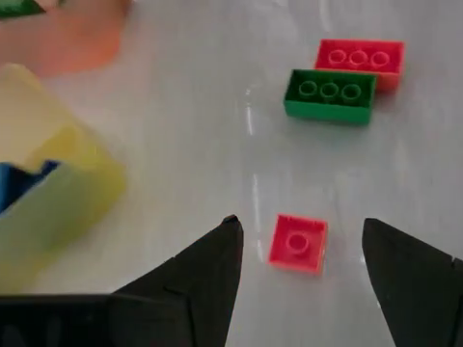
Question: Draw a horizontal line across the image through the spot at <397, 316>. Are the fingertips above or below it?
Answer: The fingertips appear above the spot at <397, 316> in the image.

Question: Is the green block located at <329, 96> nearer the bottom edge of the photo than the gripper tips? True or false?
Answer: False.

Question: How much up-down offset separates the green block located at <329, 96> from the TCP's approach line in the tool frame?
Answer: Aligning the fingers with the green block located at <329, 96>, as seen in the wrist camera, takes a vertical move of 3.3 cm up.

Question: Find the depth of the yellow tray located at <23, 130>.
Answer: The yellow tray located at <23, 130> is at a depth of 27.7 cm.

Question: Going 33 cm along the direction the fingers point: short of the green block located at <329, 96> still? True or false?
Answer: False.

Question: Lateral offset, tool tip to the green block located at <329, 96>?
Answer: Lining my fingers up with the green block located at <329, 96> takes a sideways move of 2.8 cm to the right.

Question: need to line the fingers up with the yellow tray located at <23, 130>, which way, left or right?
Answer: Relative to the end effector, the yellow tray located at <23, 130> falls on the left.

